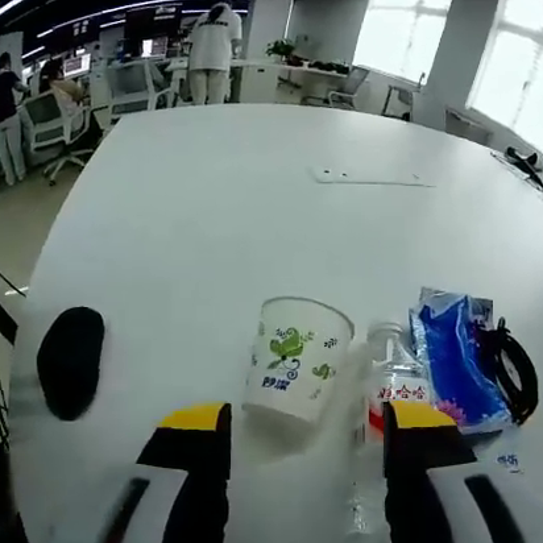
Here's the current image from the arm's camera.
Query: Ignore everything else; how wide is the paper cup at (303, 338)?
Result: 0.058 m
Query: Which one's nearer, the blue packet at (447, 318) or the black mouse at (71, 338)?
Result: The black mouse
Query: how far is the blue packet at (447, 318) from the black mouse at (71, 338) in real life
Result: 0.347 m
Query: Compute the depth of the paper cup at (303, 338) in camera coordinates.
Result: 0.177 m
